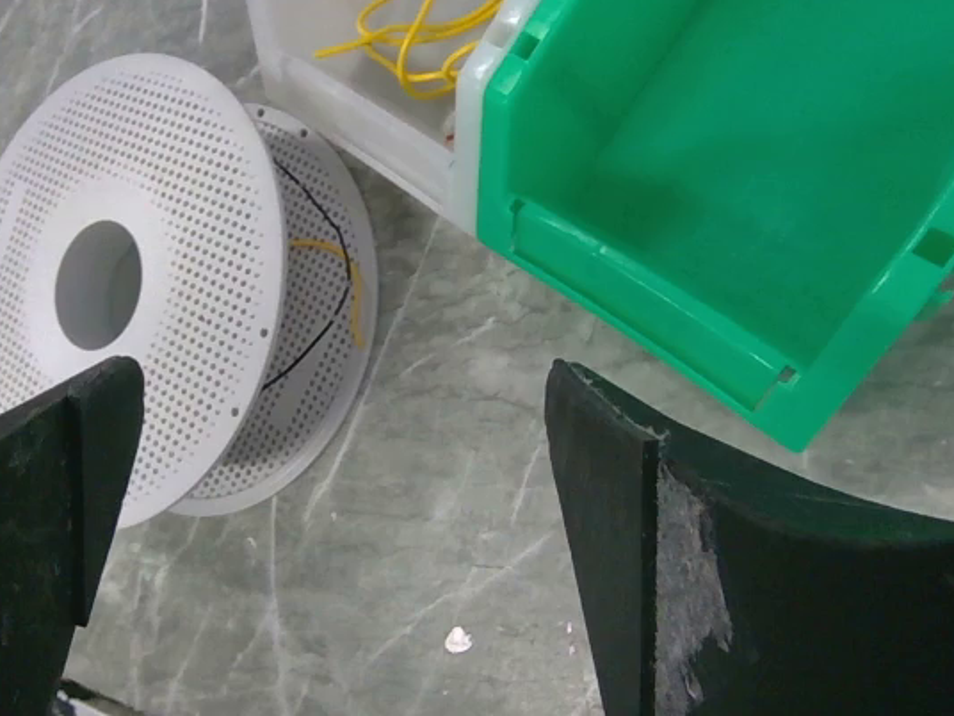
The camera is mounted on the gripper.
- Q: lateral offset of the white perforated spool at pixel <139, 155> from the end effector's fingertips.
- left 9.1 cm
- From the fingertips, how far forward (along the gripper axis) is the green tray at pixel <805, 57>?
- about 13.8 cm
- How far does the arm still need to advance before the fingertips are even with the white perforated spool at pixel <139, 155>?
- about 16.4 cm
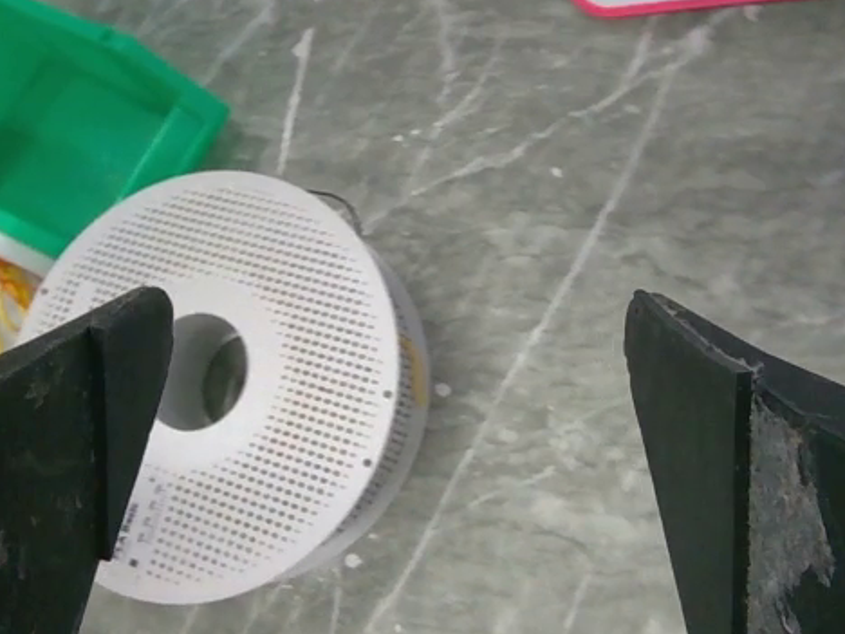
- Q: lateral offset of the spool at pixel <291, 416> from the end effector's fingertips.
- left 5.5 cm
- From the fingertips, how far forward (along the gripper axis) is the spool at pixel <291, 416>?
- about 7.5 cm
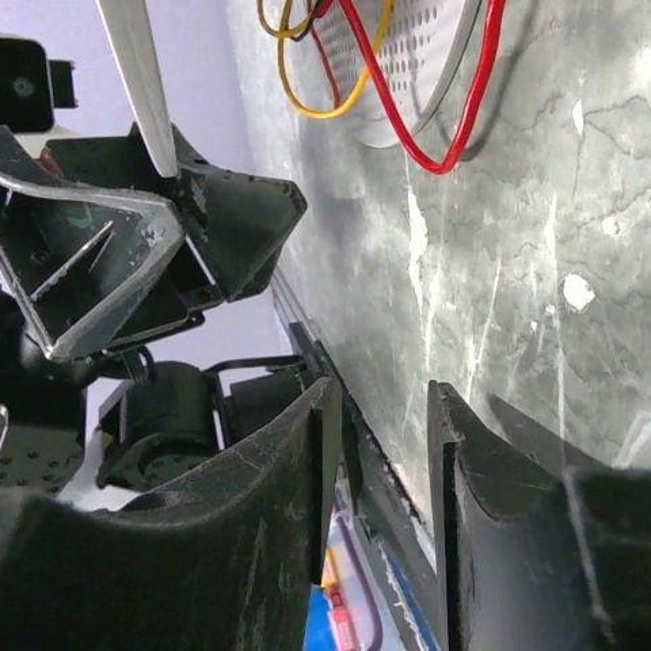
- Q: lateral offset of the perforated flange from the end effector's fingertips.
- right 1.1 cm
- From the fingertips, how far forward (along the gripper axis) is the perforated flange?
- about 5.7 cm
